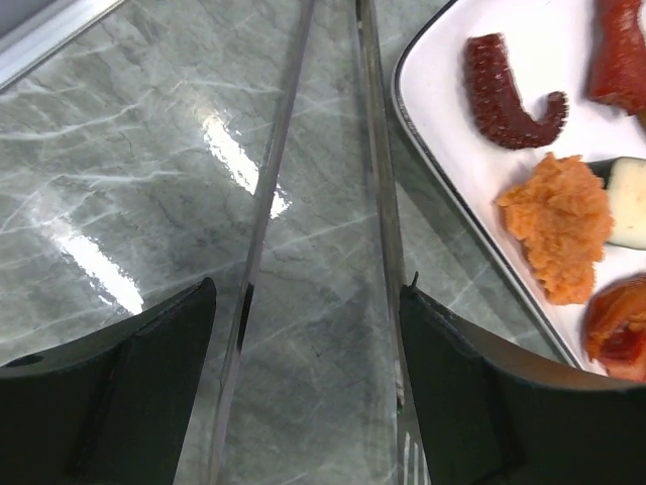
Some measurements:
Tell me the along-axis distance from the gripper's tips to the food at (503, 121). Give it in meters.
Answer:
0.066 meters
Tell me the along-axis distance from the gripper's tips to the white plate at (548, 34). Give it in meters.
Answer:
0.110 meters
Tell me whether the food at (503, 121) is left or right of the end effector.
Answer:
Right
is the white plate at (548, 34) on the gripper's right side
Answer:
Yes
